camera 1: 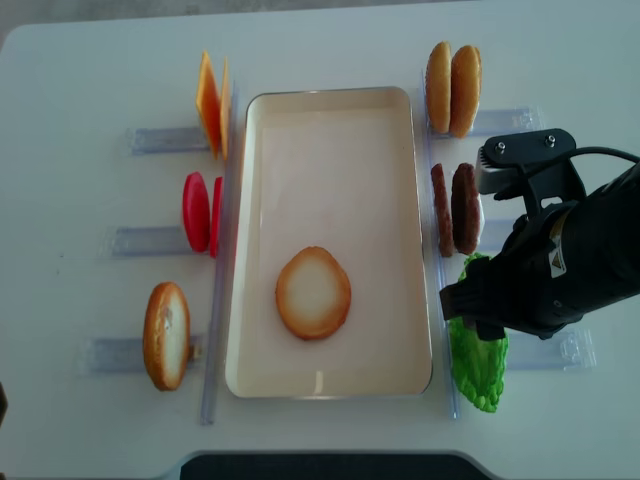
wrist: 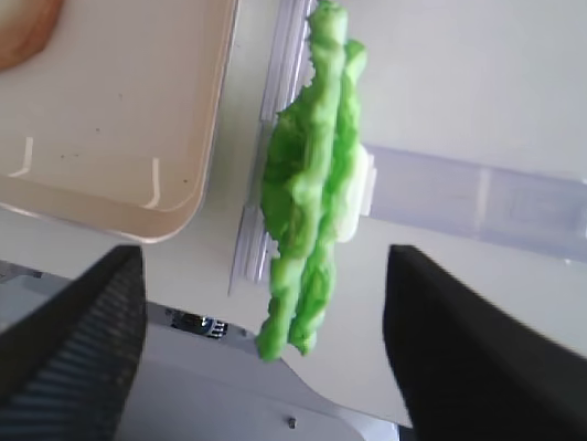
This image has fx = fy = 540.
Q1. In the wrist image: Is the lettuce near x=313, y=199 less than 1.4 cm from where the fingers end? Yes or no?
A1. No

